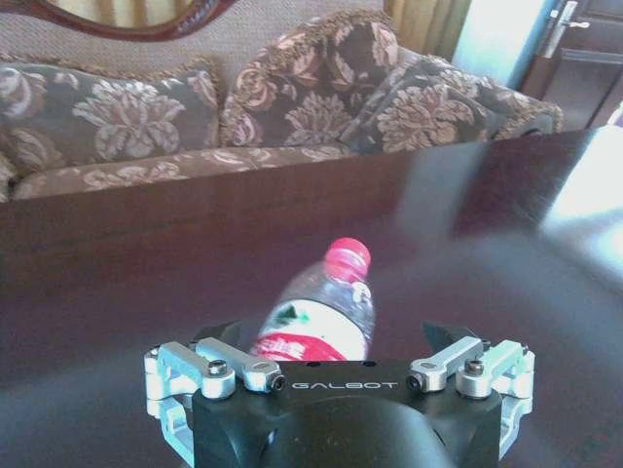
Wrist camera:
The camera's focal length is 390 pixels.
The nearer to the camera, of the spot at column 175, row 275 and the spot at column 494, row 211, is the spot at column 175, row 275.
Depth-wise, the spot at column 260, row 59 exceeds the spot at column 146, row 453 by 112.6 cm.
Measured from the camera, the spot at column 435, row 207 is 43.9 cm away.
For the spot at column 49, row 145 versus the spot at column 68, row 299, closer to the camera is the spot at column 68, row 299.
